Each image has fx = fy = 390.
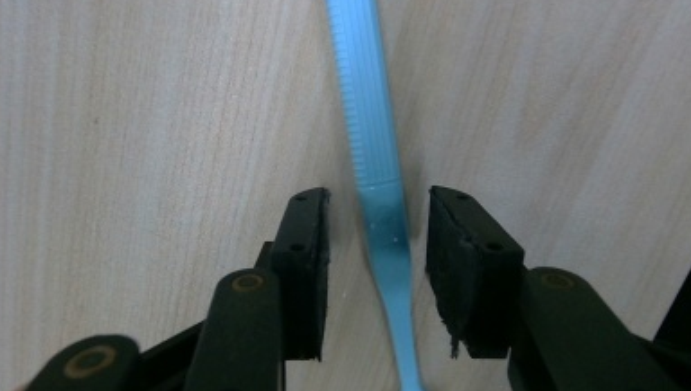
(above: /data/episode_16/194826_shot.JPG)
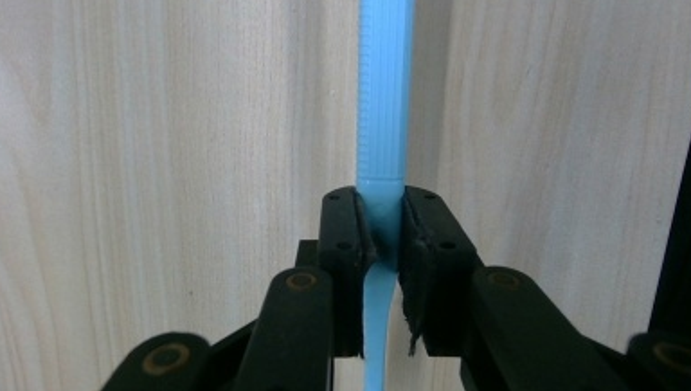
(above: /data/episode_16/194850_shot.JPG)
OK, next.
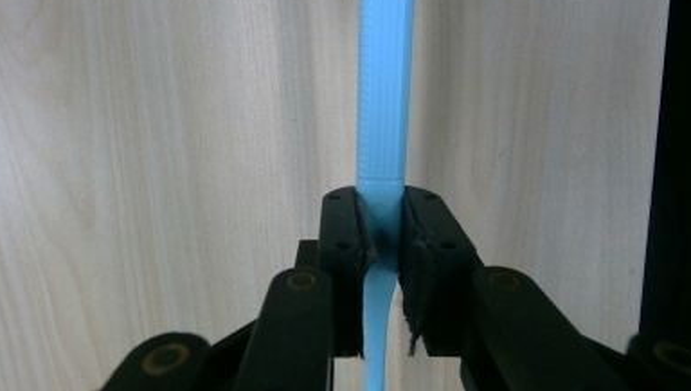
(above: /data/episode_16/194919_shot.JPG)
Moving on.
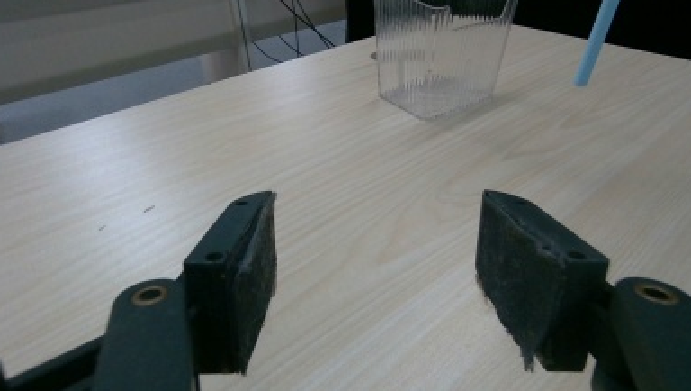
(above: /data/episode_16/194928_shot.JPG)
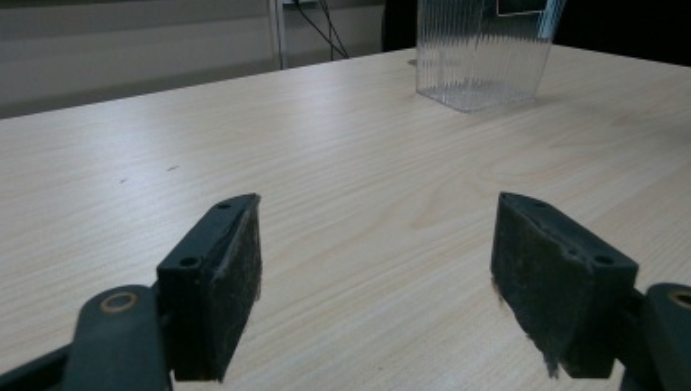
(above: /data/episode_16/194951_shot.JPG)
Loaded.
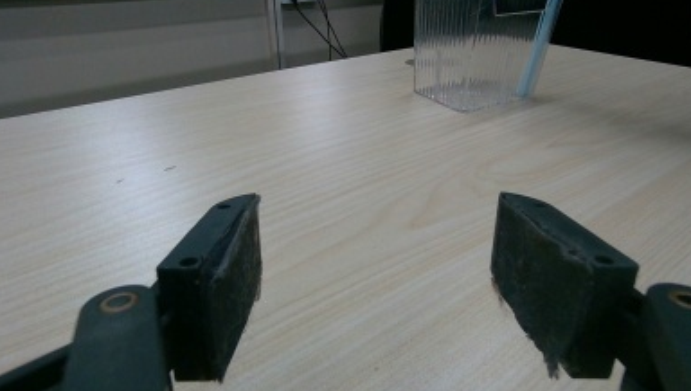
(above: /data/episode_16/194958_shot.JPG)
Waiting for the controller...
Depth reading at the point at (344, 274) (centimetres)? 18.5 centimeters
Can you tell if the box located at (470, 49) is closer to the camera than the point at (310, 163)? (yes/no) no
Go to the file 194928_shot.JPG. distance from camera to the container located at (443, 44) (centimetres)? 33.3 centimeters
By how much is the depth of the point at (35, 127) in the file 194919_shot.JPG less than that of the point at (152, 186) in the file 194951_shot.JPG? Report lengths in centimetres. 8.2 centimeters
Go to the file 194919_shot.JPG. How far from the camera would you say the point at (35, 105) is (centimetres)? 17.1 centimeters
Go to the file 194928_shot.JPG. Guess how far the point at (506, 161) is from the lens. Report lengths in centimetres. 31.8 centimeters
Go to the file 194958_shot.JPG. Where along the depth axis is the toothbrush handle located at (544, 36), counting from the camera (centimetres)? 35.5 centimeters
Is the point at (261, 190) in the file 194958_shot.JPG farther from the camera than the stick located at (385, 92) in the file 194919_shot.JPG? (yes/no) yes
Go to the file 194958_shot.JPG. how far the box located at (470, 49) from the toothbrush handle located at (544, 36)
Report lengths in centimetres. 8.6 centimeters
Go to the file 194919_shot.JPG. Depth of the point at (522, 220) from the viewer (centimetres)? 16.1 centimeters
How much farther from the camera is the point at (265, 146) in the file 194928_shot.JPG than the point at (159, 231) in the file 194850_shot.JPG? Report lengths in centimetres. 19.2 centimeters
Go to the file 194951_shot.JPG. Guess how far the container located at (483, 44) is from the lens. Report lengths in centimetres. 32.6 centimeters
